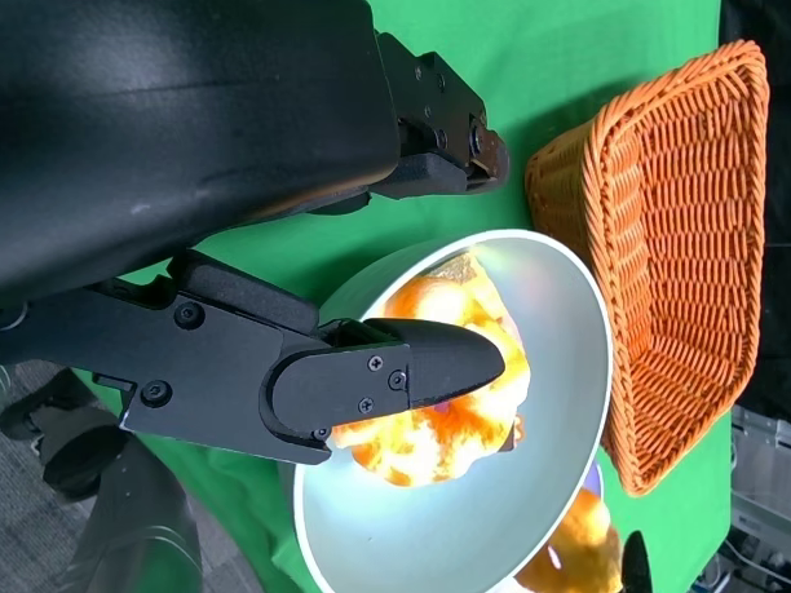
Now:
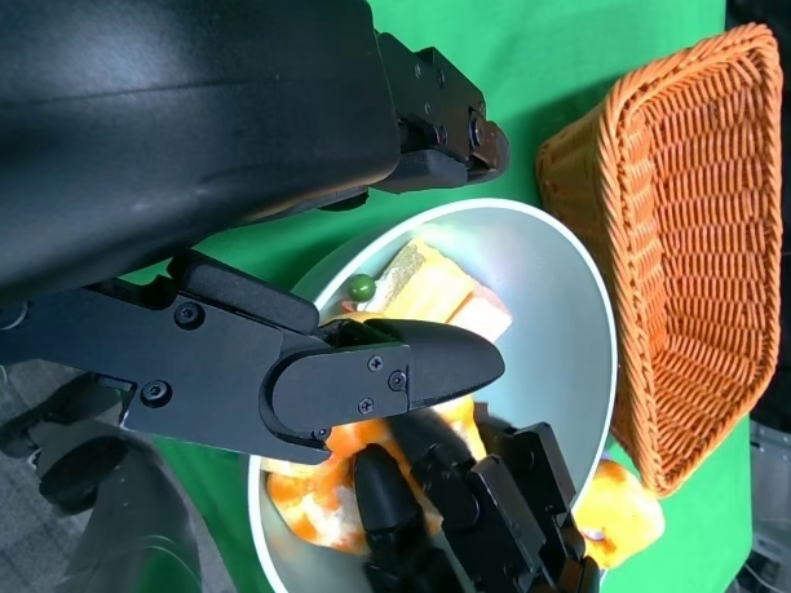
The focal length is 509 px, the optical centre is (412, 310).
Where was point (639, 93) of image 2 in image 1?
[624, 119]
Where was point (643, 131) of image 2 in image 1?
[632, 139]
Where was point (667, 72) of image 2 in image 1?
[653, 97]
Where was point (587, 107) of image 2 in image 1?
[577, 121]
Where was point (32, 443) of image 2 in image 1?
[34, 427]
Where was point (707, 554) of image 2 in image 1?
[686, 537]
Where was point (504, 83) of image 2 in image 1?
[496, 96]
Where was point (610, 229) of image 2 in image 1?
[593, 249]
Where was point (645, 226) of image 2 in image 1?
[632, 231]
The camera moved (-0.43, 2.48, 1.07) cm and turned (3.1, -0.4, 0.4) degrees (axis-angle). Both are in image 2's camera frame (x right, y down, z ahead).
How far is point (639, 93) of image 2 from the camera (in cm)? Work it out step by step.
Match in image 1: (624, 119)
Lens distortion: small
With the camera's turn undone = (624, 119) rotated by (-3.1, 0.4, -0.4) degrees = (623, 148)
Parallax in y = 148 − 93 = 55 px
Pixels from centre = 148 − 310 = -162 px
Depth = (focal length × move down − pixels from centre × move ahead) ÷ parallax = (509 × 2.48 − (-162) × 1.07) ÷ 55 = (1262.32 − (-173.34)) ÷ 55 = 1435.66 ÷ 55 = 26.1 cm
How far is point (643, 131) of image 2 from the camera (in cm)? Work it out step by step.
Match in image 1: (632, 139)
Lens distortion: small
With the camera's turn undone = (632, 139) rotated by (-3.1, 0.4, -0.4) degrees = (631, 167)
Parallax in y = 167 − 131 = 36 px
Pixels from centre = 167 − 310 = -143 px
Depth = (focal length × move down − pixels from centre × move ahead) ÷ parallax = (509 × 2.48 − (-143) × 1.07) ÷ 36 = (1262.32 − (-153.01)) ÷ 36 = 1415.33 ÷ 36 = 39.3 cm
